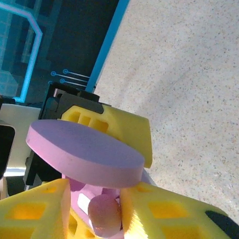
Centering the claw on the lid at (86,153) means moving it 0.1 inches left and 0.9 inches up.
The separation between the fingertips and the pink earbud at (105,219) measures 0.5 inches.
